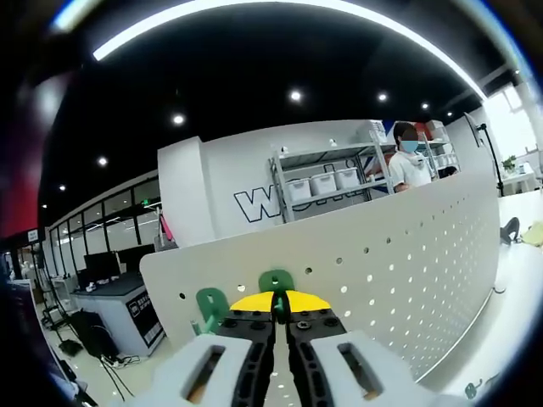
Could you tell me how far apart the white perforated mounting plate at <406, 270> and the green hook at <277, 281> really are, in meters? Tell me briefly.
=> roughly 0.13 m
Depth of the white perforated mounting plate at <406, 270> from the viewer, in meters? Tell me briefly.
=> Looks like 0.13 m.
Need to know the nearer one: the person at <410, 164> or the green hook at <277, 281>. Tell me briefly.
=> The nearer one is the green hook.
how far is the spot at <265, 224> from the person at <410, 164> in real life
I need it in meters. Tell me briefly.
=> Best guess: 1.99 m.
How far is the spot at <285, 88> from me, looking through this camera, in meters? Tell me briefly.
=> Around 2.36 m.
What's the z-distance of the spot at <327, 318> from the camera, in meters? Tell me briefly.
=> Depth: 0.07 m.
